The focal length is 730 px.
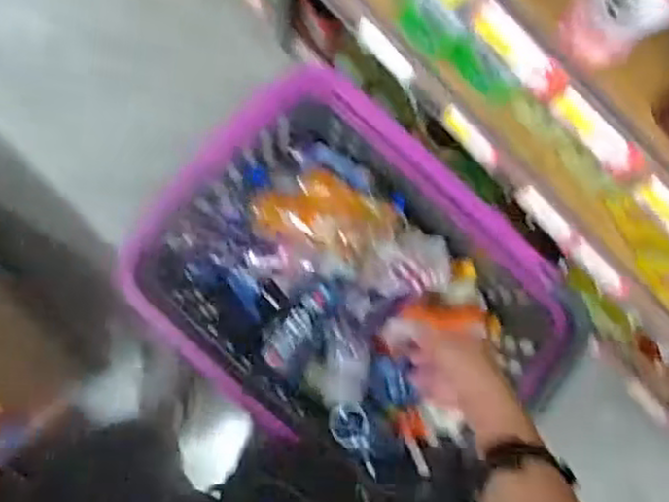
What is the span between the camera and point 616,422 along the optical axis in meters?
1.722

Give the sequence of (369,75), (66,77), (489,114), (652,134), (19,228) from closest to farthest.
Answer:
1. (652,134)
2. (489,114)
3. (369,75)
4. (19,228)
5. (66,77)

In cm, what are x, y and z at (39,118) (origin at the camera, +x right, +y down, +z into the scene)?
(-66.2, -29.8, 167.2)

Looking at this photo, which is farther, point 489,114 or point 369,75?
point 369,75

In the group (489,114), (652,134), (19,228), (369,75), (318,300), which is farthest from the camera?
(19,228)

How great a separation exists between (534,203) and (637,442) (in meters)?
0.918

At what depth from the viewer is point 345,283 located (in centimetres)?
112.1

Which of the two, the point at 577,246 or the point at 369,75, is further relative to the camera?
the point at 369,75

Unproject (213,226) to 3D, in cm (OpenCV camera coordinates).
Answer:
(-17.8, -3.7, 108.9)

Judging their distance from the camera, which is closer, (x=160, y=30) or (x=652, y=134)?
(x=652, y=134)

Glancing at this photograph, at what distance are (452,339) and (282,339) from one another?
43.7 cm

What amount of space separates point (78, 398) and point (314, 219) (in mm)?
607

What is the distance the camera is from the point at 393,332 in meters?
1.137

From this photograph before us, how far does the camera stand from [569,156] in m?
0.947

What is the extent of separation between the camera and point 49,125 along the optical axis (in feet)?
5.481

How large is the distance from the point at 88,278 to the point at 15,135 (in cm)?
40.8

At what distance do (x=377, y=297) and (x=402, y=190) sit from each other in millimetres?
184

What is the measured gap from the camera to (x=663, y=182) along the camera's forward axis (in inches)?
27.37

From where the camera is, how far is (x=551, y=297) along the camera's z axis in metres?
1.034

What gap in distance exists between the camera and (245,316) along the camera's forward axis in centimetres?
110.8

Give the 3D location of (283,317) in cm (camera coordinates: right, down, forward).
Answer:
(-7.7, 10.1, 111.9)

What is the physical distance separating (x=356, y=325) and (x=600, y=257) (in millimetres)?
370

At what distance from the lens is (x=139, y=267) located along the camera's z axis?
1040 mm
